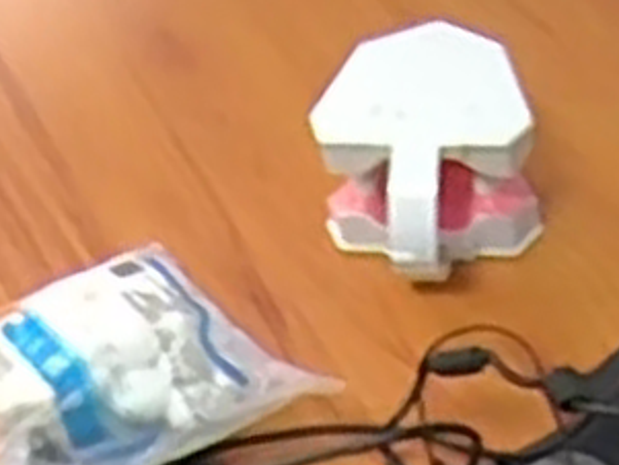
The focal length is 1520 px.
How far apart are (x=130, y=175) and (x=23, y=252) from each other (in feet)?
0.26

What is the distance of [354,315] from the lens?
0.82 m

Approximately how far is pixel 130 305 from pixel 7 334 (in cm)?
6.2

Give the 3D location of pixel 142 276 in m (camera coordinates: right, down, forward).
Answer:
(-0.086, 0.023, 0.799)

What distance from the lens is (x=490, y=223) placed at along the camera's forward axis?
0.82 m

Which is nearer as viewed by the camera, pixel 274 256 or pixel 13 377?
pixel 13 377

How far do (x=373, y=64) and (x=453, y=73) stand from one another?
1.70 inches

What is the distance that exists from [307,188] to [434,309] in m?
0.12

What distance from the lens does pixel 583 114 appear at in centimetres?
89.0

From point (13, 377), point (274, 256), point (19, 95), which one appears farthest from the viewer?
point (19, 95)

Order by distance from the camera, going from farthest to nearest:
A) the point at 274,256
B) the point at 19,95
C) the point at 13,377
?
the point at 19,95 → the point at 274,256 → the point at 13,377

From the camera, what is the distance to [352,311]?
825 mm

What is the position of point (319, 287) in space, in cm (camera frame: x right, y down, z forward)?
(0.6, 3.0, 84.1)

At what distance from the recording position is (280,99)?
3.101ft

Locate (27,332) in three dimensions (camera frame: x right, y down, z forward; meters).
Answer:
(-0.138, 0.049, 0.766)

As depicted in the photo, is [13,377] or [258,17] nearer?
[13,377]

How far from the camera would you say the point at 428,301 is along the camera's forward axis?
82.4cm

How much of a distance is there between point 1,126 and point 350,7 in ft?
0.78

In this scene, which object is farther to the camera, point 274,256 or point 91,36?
point 91,36

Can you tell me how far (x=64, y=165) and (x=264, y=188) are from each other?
127mm

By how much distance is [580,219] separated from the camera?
84.0 cm

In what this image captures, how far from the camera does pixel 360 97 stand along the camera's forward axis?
2.612 ft

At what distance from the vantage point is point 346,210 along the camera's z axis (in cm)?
84.9
